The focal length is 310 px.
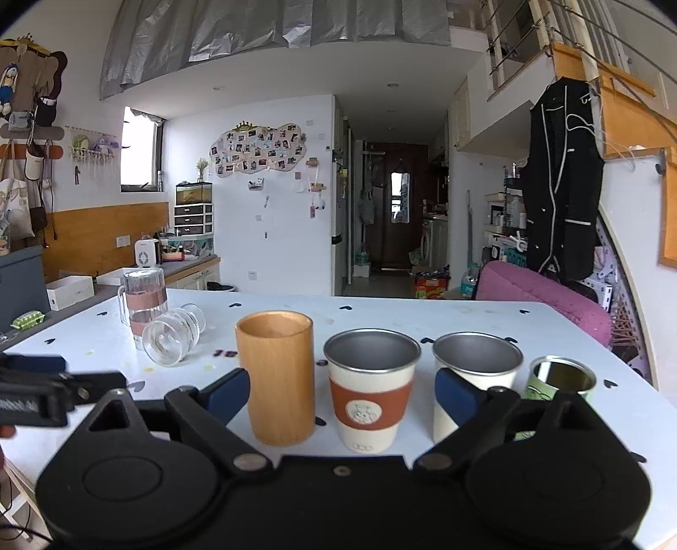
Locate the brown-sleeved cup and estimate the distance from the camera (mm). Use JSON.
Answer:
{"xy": [370, 394], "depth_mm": 234}

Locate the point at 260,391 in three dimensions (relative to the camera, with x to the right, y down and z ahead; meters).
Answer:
(-0.072, 0.083, 0.254)

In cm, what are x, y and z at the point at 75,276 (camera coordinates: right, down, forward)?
(-158.9, -10.0, 134.2)

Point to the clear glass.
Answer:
(172, 339)

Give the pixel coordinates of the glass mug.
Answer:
[144, 301]

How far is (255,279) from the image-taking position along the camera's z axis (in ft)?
8.86

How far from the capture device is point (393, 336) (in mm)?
288

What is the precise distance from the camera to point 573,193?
68.7 cm

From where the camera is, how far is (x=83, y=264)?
164.7 centimetres

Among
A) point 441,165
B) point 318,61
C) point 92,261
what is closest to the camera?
point 318,61

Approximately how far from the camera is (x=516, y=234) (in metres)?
1.42

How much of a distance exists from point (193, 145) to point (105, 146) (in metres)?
0.93

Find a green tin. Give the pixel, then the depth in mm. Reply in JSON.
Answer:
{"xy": [559, 379], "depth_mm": 262}

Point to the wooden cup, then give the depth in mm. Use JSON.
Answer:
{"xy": [277, 377], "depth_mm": 248}

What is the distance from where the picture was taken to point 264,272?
2.68 metres

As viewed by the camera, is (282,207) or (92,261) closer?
(92,261)

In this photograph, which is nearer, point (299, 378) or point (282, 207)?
point (299, 378)

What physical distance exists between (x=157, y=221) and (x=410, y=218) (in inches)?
129.77

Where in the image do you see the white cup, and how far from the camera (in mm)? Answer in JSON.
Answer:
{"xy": [476, 372], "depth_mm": 215}

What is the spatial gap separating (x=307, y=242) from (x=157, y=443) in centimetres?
257.9

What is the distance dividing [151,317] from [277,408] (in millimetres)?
306

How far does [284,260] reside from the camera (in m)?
2.63

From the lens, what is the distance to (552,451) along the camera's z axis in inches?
1.98
